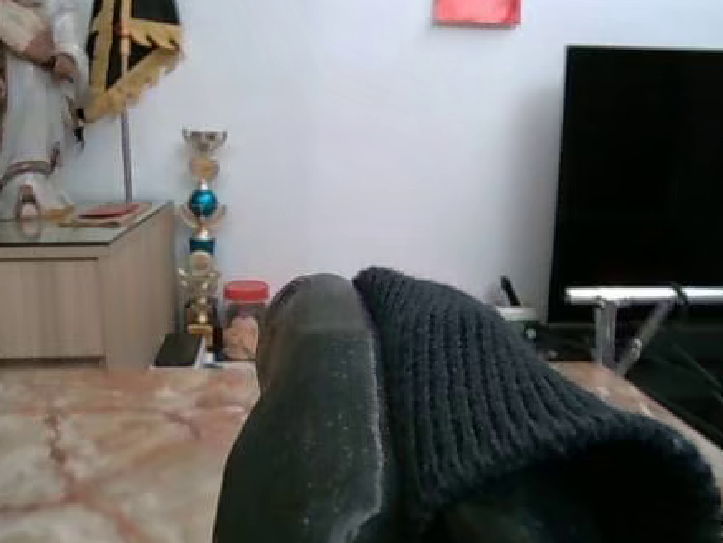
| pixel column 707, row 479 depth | 71 millimetres |
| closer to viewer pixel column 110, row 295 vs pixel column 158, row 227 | pixel column 110, row 295 |
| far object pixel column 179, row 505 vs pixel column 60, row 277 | pixel column 60, row 277 |
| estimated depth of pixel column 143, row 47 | 1380 millimetres |
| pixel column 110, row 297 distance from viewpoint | 949 millimetres |
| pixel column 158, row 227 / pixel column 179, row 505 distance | 802 millimetres |
